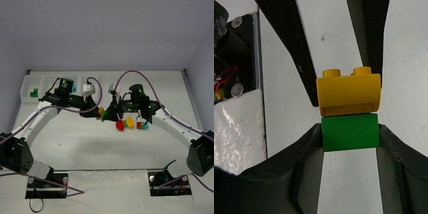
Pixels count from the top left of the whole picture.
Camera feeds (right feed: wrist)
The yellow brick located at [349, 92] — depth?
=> The camera is 11.3 centimetres from the yellow brick located at [349, 92].
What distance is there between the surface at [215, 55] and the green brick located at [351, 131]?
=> approx 41.4 centimetres
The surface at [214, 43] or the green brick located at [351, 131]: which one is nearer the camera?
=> The green brick located at [351, 131] is nearer.
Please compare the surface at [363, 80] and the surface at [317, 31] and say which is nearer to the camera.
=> The nearer one is the surface at [363, 80].
